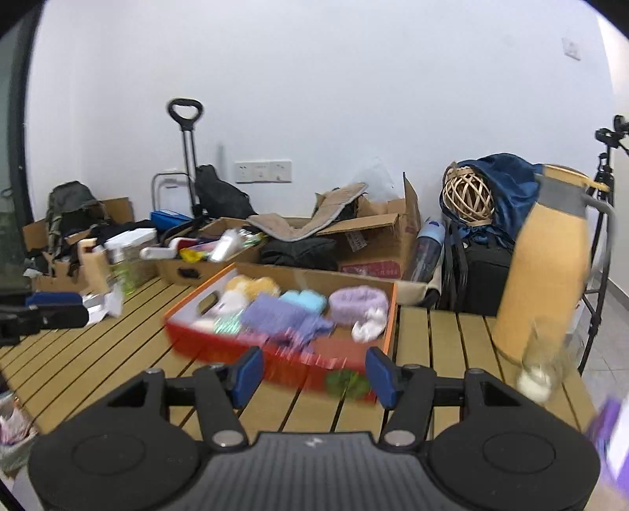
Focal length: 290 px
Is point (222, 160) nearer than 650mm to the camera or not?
Nope
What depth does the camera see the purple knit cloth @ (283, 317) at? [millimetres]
450mm
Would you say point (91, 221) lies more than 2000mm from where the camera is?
Nope
